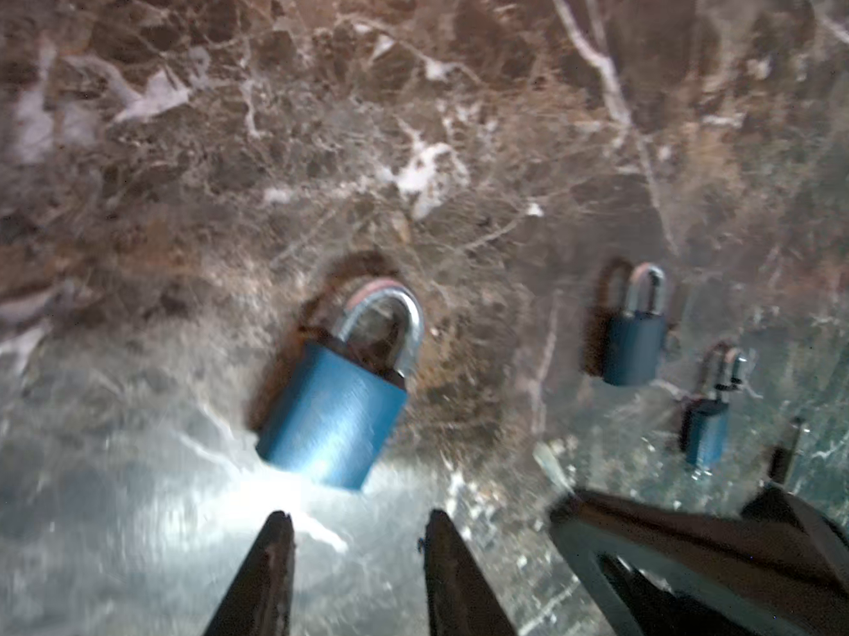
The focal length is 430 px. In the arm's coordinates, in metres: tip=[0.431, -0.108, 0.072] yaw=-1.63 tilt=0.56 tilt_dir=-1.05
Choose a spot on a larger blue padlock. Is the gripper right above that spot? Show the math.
Larger blue padlock: at (328, 427)
Spot straight below the gripper: (282, 435)
Offset right in the picture ≈ 0.014 m
Offset up in the picture ≈ 0.000 m
Picture right, in the arm's axes = (cos(yaw), sin(yaw)) = (cos(-1.63), sin(-1.63)) = (-0.059, -0.998)
Picture up, in the arm's axes = (-sin(yaw), cos(yaw)) = (0.998, -0.059)
Move = offset right × picture right + offset up × picture up = 0.014 × (-0.059, -0.998) + 0.000 × (0.998, -0.059) = (-0.001, -0.014) m
Target = tip + move = (0.431, -0.108) + (-0.001, -0.014) = (0.430, -0.122) m
Distance to move = √((-0.001)² + (-0.014)²) = 0.014 m
Lined up (within 0.02 m)? 0.014 < 0.02, so yes
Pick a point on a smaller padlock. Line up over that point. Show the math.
Smaller padlock: at (636, 326)
Spot straight below the gripper: (282, 435)
Offset right in the picture ≈ 0.191 m
Offset up in the picture ≈ 0.009 m
Picture right, in the arm's axes = (cos(yaw), sin(yaw)) = (cos(-1.63), sin(-1.63)) = (-0.059, -0.998)
Picture up, in the arm's axes = (-sin(yaw), cos(yaw)) = (0.998, -0.059)
Move = offset right × picture right + offset up × picture up = 0.191 × (-0.059, -0.998) + 0.009 × (0.998, -0.059) = (-0.002, -0.191) m
Target = tip + move = (0.431, -0.108) + (-0.002, -0.191) = (0.429, -0.299) m
Distance to move = √((-0.002)² + (-0.191)²) = 0.191 m
Already lined up (within 0.02 m)? 0.191 ≥ 0.02, so no
